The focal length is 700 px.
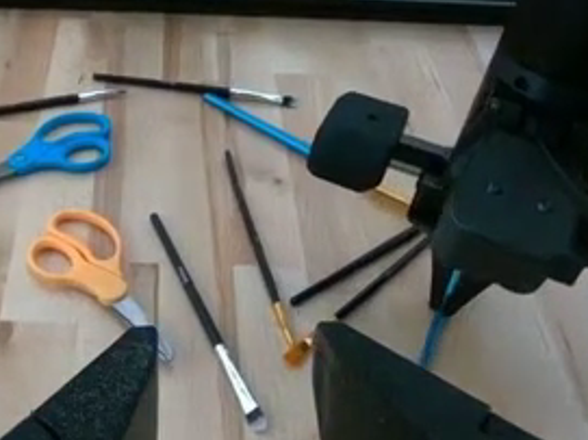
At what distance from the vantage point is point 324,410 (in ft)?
0.327

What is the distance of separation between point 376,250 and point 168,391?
0.521ft

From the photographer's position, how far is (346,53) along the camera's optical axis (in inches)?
23.37

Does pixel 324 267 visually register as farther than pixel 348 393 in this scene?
Yes

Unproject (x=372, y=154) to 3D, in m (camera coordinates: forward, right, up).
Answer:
(0.361, 0.037, 0.032)

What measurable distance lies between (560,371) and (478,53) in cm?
30.8

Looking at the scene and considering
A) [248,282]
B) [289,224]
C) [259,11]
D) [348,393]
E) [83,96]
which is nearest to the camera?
[348,393]

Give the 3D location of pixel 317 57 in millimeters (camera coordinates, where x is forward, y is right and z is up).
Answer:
(583, 17, 132)

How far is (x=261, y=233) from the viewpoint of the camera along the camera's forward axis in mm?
440

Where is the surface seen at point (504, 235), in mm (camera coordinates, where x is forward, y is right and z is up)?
(298, 82, -6)

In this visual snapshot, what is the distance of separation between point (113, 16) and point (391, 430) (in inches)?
22.24

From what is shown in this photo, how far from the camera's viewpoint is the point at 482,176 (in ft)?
1.029

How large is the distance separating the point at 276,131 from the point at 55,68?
18.1 centimetres

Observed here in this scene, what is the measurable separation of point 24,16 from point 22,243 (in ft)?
0.837

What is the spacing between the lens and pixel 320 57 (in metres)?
0.583

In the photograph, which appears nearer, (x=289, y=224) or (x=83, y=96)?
(x=289, y=224)

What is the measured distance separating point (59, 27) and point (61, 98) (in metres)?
0.103

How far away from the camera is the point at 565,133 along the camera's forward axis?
32.2 cm

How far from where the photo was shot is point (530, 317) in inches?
16.91

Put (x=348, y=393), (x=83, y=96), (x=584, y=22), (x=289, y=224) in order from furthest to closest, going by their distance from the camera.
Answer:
(x=83, y=96), (x=289, y=224), (x=584, y=22), (x=348, y=393)

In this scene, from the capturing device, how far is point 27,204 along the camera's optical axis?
422 mm

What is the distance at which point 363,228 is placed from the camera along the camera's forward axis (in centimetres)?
45.8

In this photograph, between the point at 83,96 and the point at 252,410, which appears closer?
the point at 252,410
